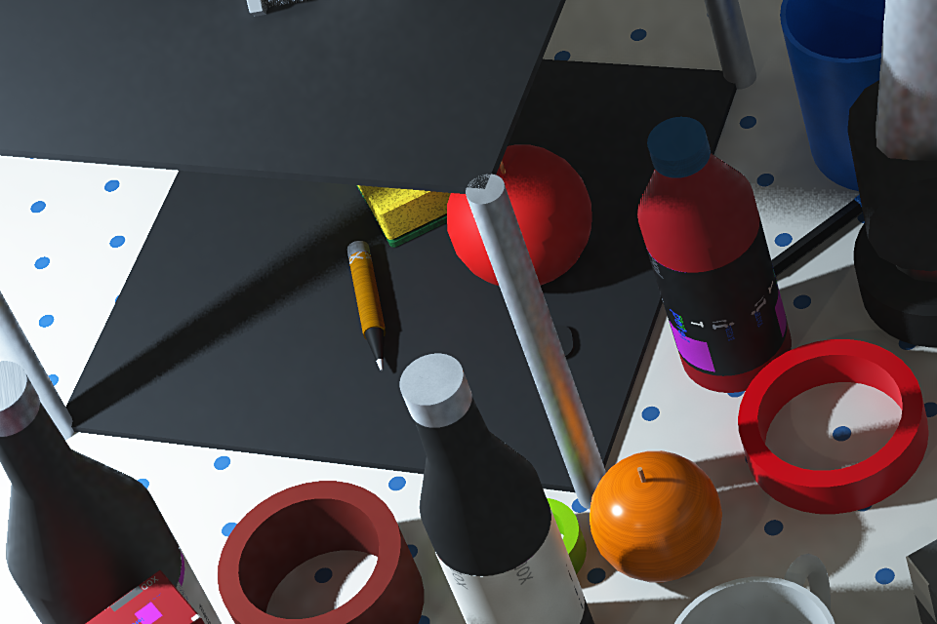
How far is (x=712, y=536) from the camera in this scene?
153.7cm

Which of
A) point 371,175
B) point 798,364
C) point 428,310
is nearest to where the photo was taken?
point 371,175

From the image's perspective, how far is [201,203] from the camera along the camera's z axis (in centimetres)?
181.8

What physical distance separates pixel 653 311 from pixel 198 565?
0.939 feet

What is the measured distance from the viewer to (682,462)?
1.543 m

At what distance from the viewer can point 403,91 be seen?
1.484 meters

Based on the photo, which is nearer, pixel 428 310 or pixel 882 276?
pixel 882 276

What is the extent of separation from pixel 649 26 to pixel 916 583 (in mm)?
478

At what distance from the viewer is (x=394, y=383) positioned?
169.0 centimetres

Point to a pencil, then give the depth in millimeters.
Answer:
(817, 236), 1679 millimeters

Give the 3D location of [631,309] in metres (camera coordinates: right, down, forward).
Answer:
(0.090, -0.001, 1.682)

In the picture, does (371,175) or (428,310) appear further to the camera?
(428,310)

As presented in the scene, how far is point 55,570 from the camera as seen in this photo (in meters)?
1.406

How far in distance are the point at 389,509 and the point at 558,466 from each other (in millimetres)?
102

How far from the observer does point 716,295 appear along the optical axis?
1572 mm

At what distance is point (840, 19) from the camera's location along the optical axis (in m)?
1.707

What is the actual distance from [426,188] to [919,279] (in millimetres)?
309

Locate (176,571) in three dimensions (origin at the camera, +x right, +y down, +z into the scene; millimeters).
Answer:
(-140, 124, 1448)
